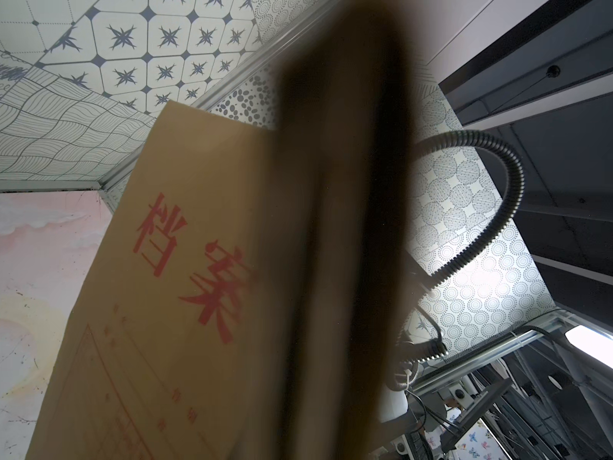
Range to pixel (567, 88)? Tell me briefly.

About 1.65m.

Range to pixel (22, 389)? Tell me briefly.

About 0.34m.

Range to pixel (54, 342)? Tell me briefly.

About 0.41m.

Range to pixel (10, 107)? Tell me briefly.

About 0.35m.

Range to pixel (266, 63)? Tell me briefly.

About 0.71m.

